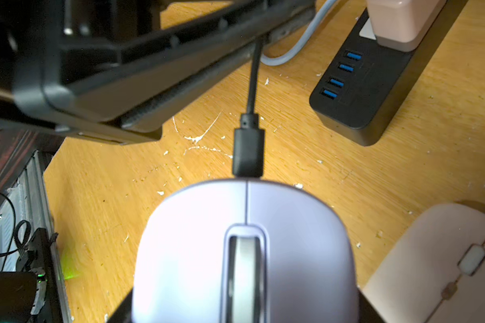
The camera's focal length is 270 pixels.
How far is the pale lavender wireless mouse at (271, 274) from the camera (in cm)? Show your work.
Physical size ≈ 5.6 cm
Endpoints: (135, 274), (355, 274)
Apparent size = 355 - 135 = 220 px
Depth = focal length * physical size / apparent size = 270 * 5.6 / 220 = 6.9 cm
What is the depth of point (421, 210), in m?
0.17
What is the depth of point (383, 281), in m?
0.15
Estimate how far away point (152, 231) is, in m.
0.07
